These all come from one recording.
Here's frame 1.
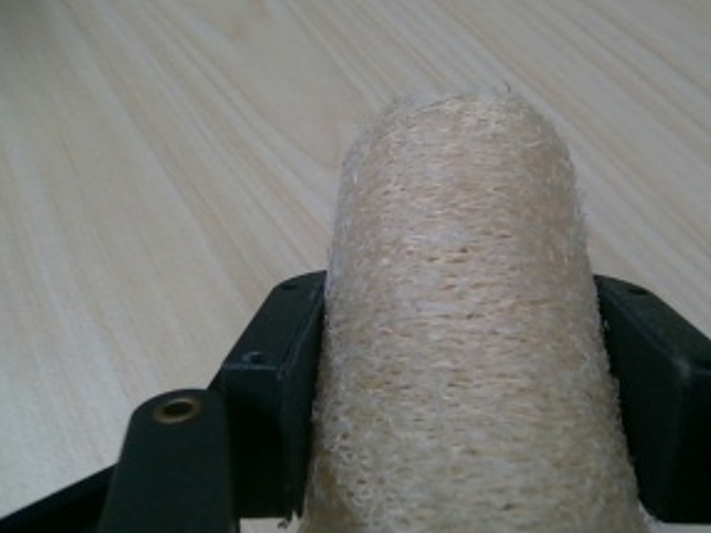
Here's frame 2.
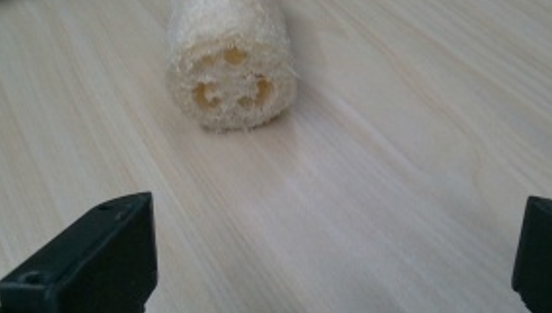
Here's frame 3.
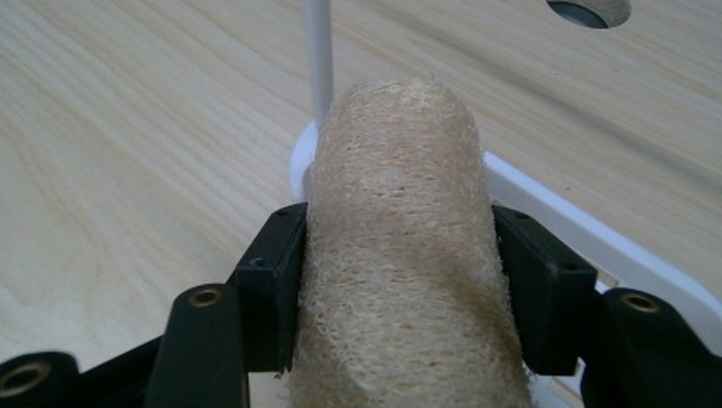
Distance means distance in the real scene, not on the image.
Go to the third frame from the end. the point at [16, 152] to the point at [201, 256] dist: 8.5 cm
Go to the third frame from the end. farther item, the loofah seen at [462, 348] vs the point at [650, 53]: The point at [650, 53]
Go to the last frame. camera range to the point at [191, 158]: 15.3 cm
